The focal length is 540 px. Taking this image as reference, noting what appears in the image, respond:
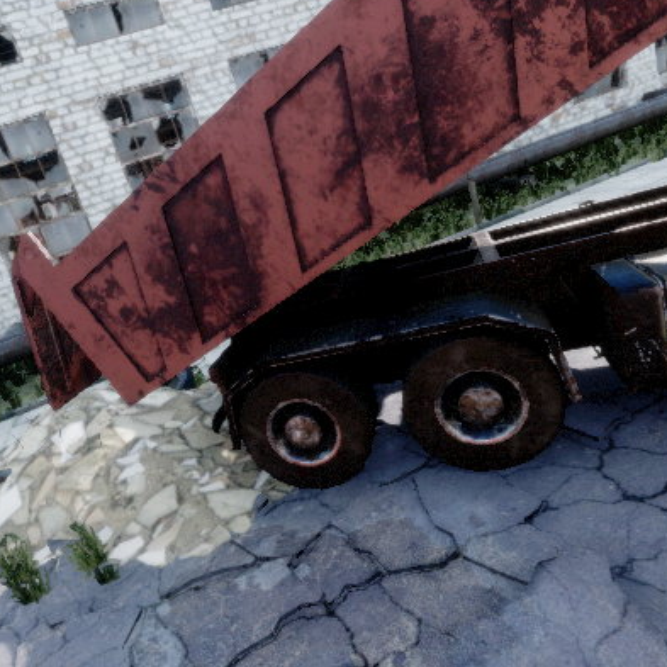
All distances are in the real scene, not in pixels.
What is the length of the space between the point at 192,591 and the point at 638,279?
4.17 m

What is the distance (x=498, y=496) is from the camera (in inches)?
182

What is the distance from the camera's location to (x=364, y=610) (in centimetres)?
384

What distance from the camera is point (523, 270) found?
195 inches

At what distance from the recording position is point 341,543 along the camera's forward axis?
4491 millimetres

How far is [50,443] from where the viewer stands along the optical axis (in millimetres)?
6173

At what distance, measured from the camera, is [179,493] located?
555 cm

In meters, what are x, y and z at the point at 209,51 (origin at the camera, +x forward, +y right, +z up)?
(17.40, -4.13, 9.17)

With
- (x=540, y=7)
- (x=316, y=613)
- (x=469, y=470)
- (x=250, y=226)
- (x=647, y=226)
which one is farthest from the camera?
(x=469, y=470)

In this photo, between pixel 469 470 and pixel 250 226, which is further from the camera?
pixel 469 470

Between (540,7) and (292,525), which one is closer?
(540,7)

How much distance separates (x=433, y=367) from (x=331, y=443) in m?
1.29

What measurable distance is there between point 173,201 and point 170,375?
1599mm

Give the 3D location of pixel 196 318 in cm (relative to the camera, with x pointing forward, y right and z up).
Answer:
(466, -123, 13)

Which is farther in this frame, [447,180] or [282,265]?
[282,265]

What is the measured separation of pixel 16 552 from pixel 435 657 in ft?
13.4

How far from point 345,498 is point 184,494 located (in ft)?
5.63

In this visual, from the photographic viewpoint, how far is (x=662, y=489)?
14.2ft

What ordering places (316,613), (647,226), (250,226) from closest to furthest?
(316,613)
(250,226)
(647,226)

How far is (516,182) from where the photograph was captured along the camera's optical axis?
17955mm

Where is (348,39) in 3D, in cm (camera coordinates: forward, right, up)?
(375, 7, 198)

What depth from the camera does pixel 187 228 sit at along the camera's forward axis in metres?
4.41

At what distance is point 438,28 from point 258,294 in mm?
2246
